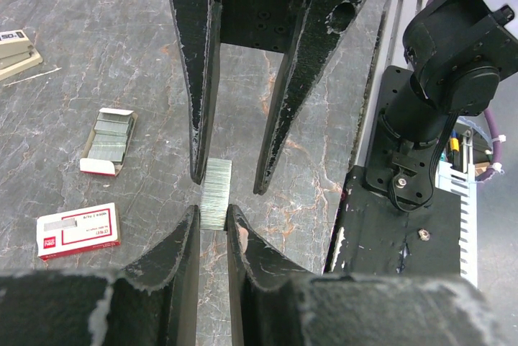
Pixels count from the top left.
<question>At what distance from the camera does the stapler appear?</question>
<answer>Close to 35.9 centimetres.</answer>
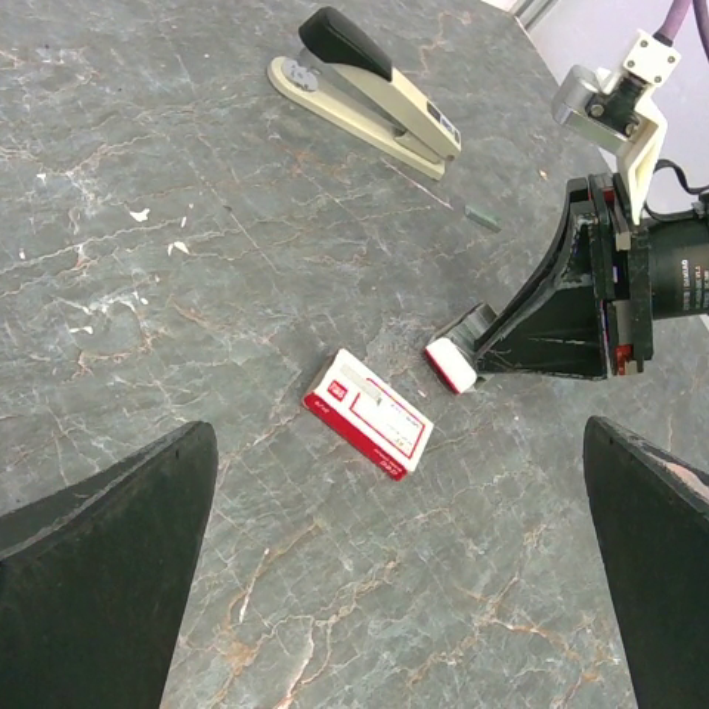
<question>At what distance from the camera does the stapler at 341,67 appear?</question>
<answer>Close to 43.2 centimetres.</answer>
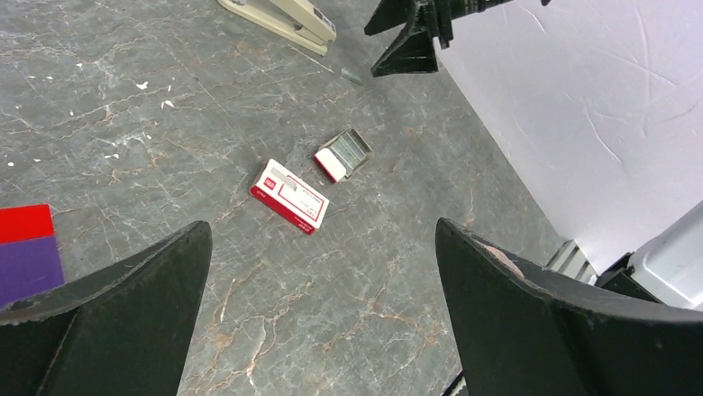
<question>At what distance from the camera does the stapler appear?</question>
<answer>Close to 48.4 centimetres.</answer>
